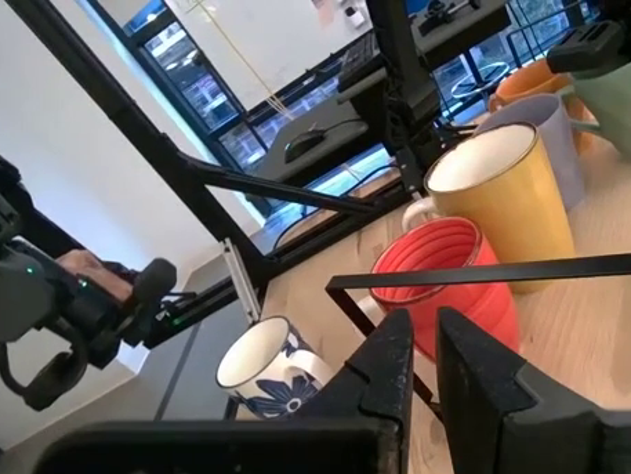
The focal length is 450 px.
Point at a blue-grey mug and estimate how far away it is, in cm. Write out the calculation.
Pixel: (274, 373)
Edges: (240, 402), (303, 340)
Apparent size = sqrt((303 - 240)^2 + (402 - 340)^2) = 88 px
Physical size: about 7.6 cm
Distance = focal length * physical size / apparent size = 450 * 7.6 / 88 = 38.9 cm
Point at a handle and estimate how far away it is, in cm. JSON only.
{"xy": [421, 207], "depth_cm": 36.9}
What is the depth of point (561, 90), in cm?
44.5
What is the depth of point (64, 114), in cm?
283.8
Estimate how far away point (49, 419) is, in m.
3.073
